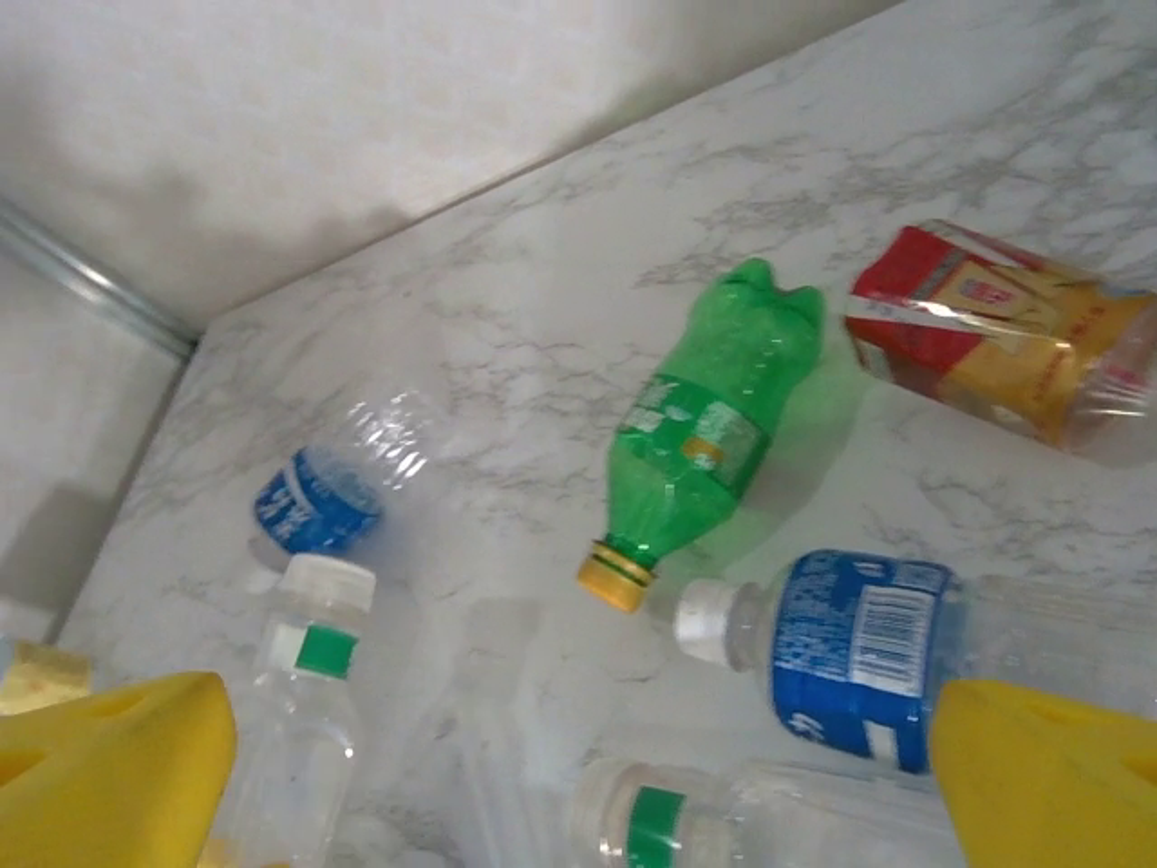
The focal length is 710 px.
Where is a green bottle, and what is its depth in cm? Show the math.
Location: (689, 447)
Endpoints: (604, 598), (777, 287)
Size in the image = √((777 - 604)² + (598 - 287)²) = 356 px
True size ≈ 15.1 cm
Distance from the camera = focal length × true size / size in the image = 710 × 15.1 / 356 = 30.1 cm
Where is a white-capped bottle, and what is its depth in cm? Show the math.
Location: (854, 641)
Endpoints: (899, 767), (933, 562)
Size in the image = √((933 - 899)² + (767 - 562)²) = 208 px
True size ≈ 6.0 cm
Distance from the camera = focal length × true size / size in the image = 710 × 6.0 / 208 = 20.5 cm
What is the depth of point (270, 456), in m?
0.57
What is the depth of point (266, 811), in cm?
29.4
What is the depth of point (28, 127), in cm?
60.2
